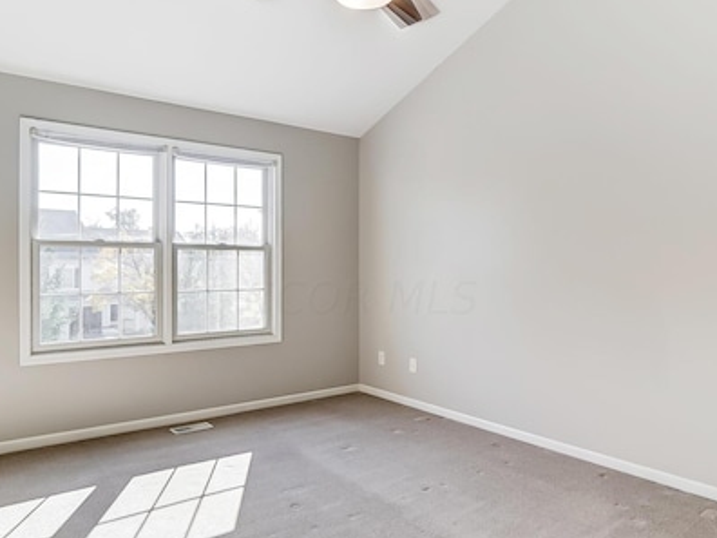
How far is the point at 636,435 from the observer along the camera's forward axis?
10.5 ft

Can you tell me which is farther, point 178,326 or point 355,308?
point 355,308

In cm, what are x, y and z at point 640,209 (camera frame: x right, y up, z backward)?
(168, 35, -321)

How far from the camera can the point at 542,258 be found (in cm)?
371

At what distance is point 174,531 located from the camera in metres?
2.47

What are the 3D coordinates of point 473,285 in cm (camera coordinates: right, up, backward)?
(90, -13, -419)

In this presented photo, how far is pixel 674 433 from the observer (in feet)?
9.92

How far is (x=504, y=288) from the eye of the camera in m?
3.96

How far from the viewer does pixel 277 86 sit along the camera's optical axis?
170 inches

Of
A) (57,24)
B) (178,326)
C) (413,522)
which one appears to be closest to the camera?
(413,522)

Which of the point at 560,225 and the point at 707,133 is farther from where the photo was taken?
the point at 560,225

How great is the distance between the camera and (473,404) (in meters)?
4.18

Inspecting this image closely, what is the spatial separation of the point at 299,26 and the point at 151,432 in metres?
3.12

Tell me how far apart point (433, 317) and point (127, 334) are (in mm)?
2435

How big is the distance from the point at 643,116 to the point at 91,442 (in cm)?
419

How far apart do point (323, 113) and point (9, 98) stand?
92.0 inches

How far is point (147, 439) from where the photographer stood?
3.83 m

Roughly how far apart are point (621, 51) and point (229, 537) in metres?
3.46

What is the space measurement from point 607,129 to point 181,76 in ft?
9.62

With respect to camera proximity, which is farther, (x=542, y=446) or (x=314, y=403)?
(x=314, y=403)

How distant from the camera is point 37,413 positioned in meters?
3.64

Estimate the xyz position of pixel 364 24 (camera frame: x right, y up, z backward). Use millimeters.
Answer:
(46, 1710, -3866)

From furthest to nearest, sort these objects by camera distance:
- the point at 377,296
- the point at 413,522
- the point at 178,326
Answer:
the point at 377,296 > the point at 178,326 > the point at 413,522
